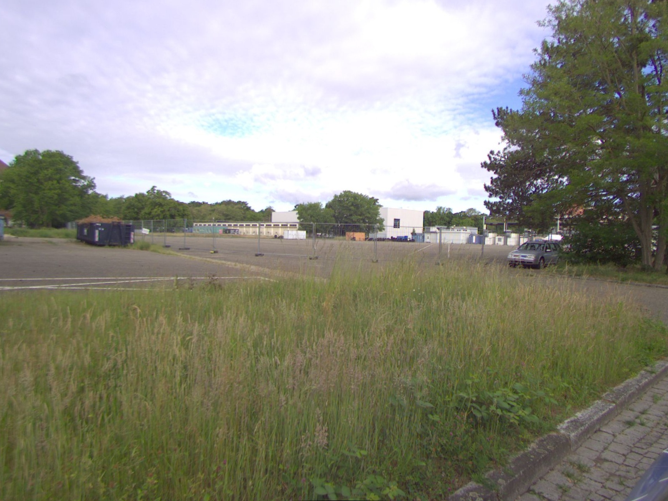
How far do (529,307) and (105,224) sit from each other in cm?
2902

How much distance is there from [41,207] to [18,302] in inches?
2765

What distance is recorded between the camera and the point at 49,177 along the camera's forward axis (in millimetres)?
65054

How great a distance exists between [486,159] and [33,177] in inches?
2607

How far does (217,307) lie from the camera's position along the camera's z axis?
514 cm

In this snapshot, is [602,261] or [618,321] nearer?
[618,321]

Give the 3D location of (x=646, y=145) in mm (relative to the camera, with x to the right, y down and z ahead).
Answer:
(11934, -3829, 15480)

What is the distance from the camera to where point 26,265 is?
40.8ft

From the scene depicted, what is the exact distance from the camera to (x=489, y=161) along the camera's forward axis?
2700cm

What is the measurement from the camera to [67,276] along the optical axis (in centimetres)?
1022

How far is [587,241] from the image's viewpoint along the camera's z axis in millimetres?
19135

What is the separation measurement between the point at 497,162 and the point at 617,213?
791cm

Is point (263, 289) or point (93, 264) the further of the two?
point (93, 264)

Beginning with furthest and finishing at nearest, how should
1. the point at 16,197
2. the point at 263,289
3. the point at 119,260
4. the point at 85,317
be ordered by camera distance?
1. the point at 16,197
2. the point at 119,260
3. the point at 263,289
4. the point at 85,317

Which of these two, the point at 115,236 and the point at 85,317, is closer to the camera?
the point at 85,317

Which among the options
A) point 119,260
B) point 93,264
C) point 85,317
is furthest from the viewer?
point 119,260

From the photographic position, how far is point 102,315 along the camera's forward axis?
4926 mm

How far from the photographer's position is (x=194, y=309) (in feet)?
16.7

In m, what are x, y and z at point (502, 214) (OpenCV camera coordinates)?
(10.54, -2.17, 25.54)

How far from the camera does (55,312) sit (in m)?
5.01

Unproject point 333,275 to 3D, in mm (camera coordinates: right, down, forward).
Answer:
(5, 342, 5977)

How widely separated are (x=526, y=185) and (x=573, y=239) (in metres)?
6.46

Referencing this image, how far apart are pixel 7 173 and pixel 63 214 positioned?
1608cm
